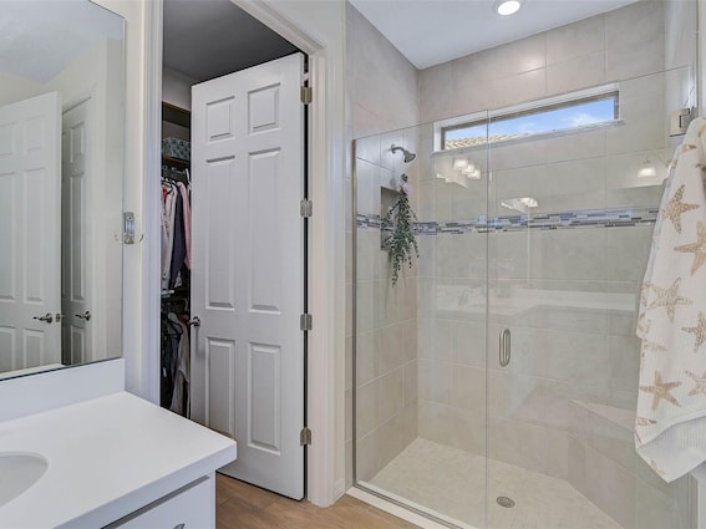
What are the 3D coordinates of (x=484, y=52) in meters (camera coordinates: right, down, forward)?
(0.88, -1.41, 2.63)

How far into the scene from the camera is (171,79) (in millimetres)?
2848

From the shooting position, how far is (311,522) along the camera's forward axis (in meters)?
1.85

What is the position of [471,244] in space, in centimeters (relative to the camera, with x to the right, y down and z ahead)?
(72, -12, 238)

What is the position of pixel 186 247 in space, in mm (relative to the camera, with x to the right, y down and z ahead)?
(-1063, -111, 2544)

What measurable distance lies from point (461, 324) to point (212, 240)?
1579 millimetres

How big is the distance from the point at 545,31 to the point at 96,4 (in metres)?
2.39

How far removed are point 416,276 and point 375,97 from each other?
114 centimetres

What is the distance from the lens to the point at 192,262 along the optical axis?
2.34 m

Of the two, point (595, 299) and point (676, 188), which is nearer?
point (676, 188)

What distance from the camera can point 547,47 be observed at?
2418mm

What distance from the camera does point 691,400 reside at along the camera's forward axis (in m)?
1.00

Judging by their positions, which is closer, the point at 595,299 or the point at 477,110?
the point at 595,299

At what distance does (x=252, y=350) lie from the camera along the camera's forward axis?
7.01ft

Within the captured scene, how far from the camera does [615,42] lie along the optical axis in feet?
7.25

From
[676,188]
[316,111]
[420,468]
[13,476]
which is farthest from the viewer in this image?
[420,468]

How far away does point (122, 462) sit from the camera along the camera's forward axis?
86 centimetres

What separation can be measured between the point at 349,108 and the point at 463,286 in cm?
124

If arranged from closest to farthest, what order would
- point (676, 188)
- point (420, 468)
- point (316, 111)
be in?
point (676, 188), point (316, 111), point (420, 468)

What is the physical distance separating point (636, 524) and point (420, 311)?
147 centimetres

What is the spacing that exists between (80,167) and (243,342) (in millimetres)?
1202

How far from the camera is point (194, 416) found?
92.6 inches

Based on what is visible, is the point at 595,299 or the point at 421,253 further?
the point at 421,253
